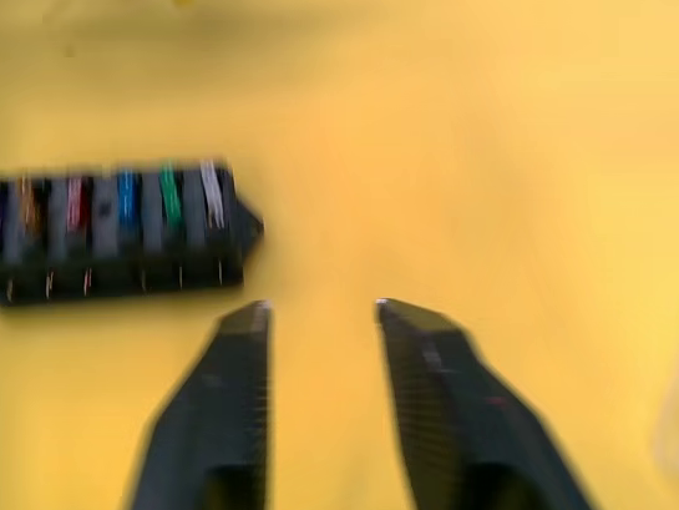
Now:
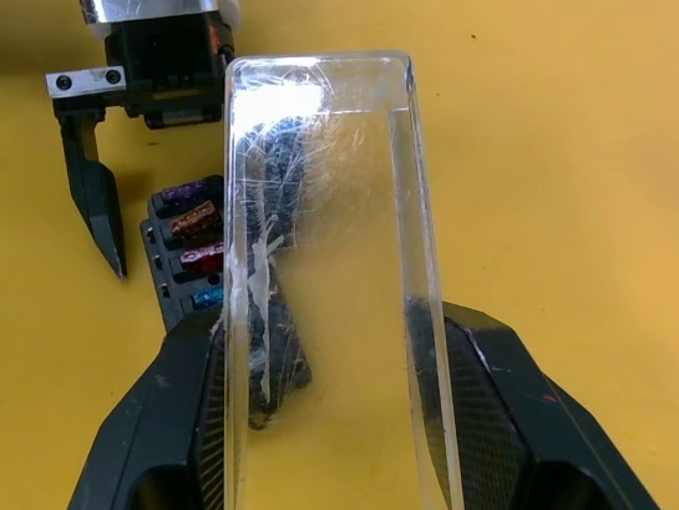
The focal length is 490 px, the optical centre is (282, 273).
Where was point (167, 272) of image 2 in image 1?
moved
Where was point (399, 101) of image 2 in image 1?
out of view
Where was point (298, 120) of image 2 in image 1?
out of view
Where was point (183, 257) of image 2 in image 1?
moved
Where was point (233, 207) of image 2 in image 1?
moved
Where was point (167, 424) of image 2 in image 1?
on the gripper
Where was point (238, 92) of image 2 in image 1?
out of view
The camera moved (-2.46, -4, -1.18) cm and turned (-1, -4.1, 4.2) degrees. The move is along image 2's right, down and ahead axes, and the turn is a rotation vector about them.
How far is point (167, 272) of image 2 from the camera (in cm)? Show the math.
In image 1: it moved, so can't triangulate
Depth by eye ~ 19.3 cm
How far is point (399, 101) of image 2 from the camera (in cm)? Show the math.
In image 1: out of view, so can't triangulate
Depth by eye ~ 10.4 cm
